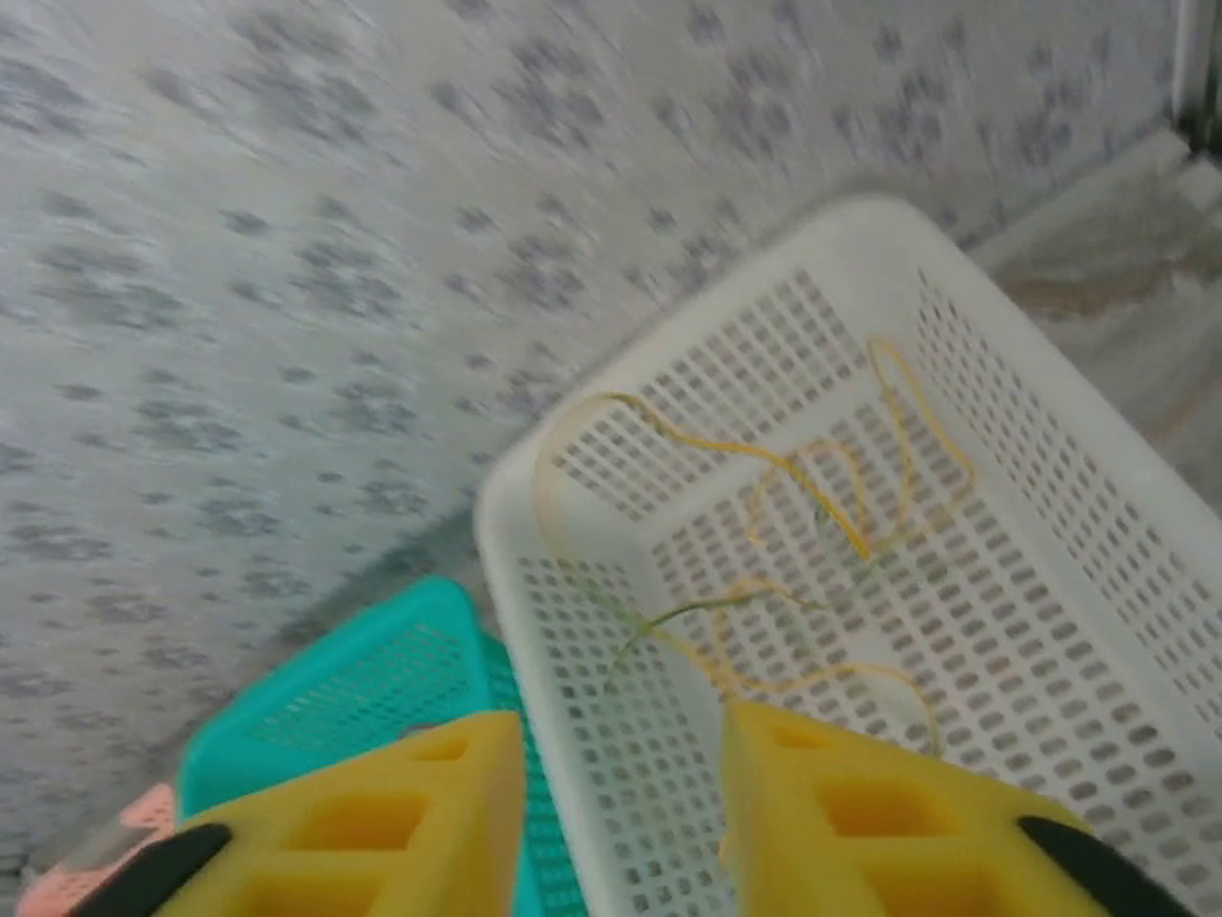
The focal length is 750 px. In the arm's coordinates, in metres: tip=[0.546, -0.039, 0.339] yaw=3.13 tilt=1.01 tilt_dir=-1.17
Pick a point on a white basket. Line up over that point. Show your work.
White basket: at (1062, 654)
Spot straight below the gripper: (1001, 787)
Gap right in the picture ~ 0.036 m
Gap up in the picture ~ 0.052 m
Picture right, in the arm's axes = (cos(yaw), sin(yaw)) = (cos(3.13), sin(3.13)) = (-1.000, 0.012)
Picture up, in the arm's axes = (-sin(yaw), cos(yaw)) = (-0.012, -1.000)
Move = gap right * picture right + gap up * picture up = 0.036 * (-1.000, 0.012) + 0.052 * (-0.012, -1.000) = (-0.037, -0.052) m
Target = tip + move = (0.546, -0.039) + (-0.037, -0.052) = (0.509, -0.091) m
Distance to move = sqrt((-0.037)**2 + (-0.052)**2) = 0.064 m
Already lined up (within 0.02 m)? 0.064 >= 0.02, so no
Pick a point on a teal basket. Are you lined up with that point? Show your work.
Teal basket: at (409, 667)
Spot straight below the gripper: (1001, 787)
Gap right in the picture ~ -0.313 m
Gap up in the picture ~ 0.078 m
Picture right, in the arm's axes = (cos(yaw), sin(yaw)) = (cos(3.13), sin(3.13)) = (-1.000, 0.012)
Picture up, in the arm's axes = (-sin(yaw), cos(yaw)) = (-0.012, -1.000)
Move = gap right * picture right + gap up * picture up = -0.313 * (-1.000, 0.012) + 0.078 * (-0.012, -1.000) = (0.312, -0.082) m
Target = tip + move = (0.546, -0.039) + (0.312, -0.082) = (0.858, -0.121) m
Distance to move = sqrt(0.312**2 + (-0.082)**2) = 0.323 m
Lined up (within 0.02 m)? 0.323 >= 0.02, so no
